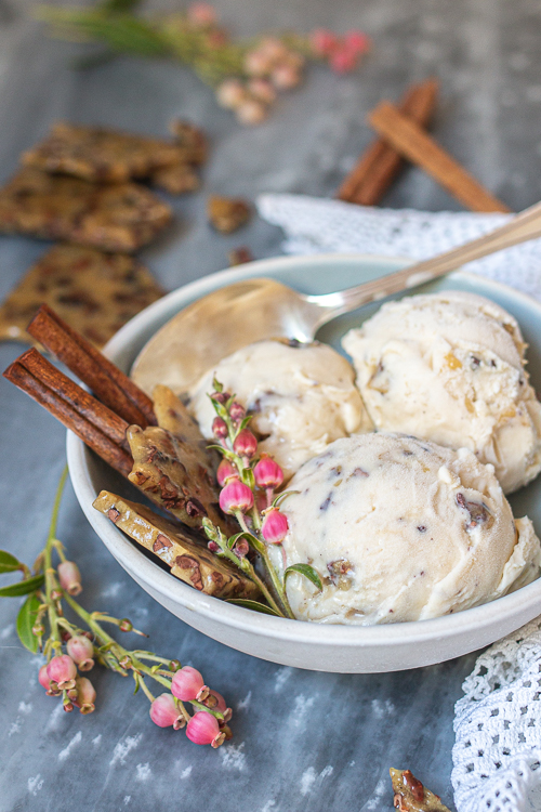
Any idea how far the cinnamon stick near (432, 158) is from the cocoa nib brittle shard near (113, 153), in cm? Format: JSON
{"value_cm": 12.8}
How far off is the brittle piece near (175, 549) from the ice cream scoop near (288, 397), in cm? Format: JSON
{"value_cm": 6.1}
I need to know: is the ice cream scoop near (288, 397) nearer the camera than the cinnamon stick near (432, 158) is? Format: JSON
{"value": true}
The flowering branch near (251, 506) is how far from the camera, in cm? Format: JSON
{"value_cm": 26.2}
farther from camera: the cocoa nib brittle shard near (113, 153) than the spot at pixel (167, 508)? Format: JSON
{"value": true}
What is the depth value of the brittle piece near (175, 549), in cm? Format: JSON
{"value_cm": 24.7}
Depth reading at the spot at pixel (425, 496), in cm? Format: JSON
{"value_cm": 25.8}
